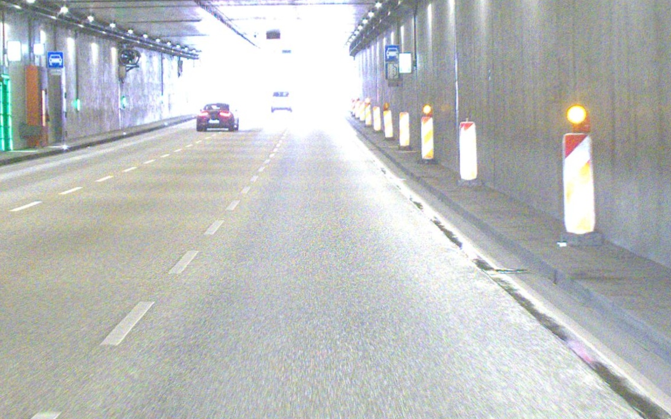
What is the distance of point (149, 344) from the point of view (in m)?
13.4

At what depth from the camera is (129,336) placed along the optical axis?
1370 cm

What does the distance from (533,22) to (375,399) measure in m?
20.6

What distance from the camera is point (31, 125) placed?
62.9 metres

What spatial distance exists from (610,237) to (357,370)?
947 cm

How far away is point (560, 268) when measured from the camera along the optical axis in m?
19.0

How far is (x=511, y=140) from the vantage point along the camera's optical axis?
34996 millimetres

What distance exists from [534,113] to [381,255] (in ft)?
32.1

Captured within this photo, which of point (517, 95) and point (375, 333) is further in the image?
point (517, 95)

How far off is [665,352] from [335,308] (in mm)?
3385

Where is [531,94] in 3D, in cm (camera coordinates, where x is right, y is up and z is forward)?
(305, 177, 3137)

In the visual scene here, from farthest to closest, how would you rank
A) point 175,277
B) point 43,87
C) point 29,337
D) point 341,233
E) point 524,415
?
1. point 43,87
2. point 341,233
3. point 175,277
4. point 29,337
5. point 524,415

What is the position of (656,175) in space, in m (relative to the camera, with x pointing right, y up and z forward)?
(3.07, 0.32, 19.35)

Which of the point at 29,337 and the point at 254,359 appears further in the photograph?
the point at 29,337

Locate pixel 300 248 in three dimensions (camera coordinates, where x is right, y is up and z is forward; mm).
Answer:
(-388, -434, 22377)

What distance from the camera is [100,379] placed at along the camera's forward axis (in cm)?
1147

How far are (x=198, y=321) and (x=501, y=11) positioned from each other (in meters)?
22.8

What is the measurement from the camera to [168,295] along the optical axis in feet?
55.1

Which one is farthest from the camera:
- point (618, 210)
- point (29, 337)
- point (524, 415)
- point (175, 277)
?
point (618, 210)

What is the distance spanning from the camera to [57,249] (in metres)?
21.8

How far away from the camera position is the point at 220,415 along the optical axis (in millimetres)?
10148

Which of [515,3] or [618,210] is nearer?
[618,210]

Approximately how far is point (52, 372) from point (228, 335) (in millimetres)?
2030
